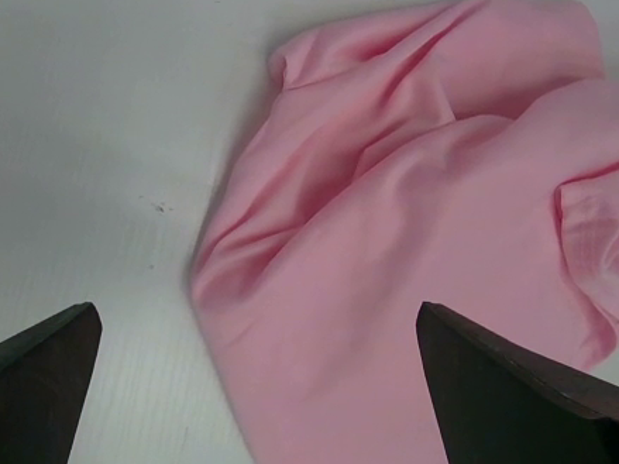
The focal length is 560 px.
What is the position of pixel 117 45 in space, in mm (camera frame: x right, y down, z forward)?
(-102, -99, 288)

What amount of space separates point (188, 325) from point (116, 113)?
0.415 ft

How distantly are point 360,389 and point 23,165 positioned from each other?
23.6cm

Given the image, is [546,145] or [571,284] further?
[571,284]

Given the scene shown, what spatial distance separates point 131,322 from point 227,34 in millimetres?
171

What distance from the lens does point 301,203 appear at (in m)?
0.321

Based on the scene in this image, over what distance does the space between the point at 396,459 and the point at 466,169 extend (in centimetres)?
20.6

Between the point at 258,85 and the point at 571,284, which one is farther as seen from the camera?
the point at 571,284

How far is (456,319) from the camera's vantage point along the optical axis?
130 mm

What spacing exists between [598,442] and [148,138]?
0.271m

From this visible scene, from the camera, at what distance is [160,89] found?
29.8 cm

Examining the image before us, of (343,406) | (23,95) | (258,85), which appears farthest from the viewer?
(343,406)

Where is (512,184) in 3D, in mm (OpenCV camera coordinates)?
(115, -27, 326)

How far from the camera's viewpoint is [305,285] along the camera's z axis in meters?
0.309

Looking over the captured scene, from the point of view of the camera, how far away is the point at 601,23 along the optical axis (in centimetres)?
39.3

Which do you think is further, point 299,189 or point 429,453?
point 429,453

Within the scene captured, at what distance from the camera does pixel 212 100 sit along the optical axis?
30.9 cm

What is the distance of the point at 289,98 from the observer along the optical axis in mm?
302

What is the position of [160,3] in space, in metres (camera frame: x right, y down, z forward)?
(-0.080, -0.122, 0.293)

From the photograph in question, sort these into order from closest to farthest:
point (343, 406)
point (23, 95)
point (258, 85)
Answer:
point (23, 95), point (258, 85), point (343, 406)

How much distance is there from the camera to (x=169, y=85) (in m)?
0.300

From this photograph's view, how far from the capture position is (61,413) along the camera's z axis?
11.7cm

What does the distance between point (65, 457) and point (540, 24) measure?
0.363m
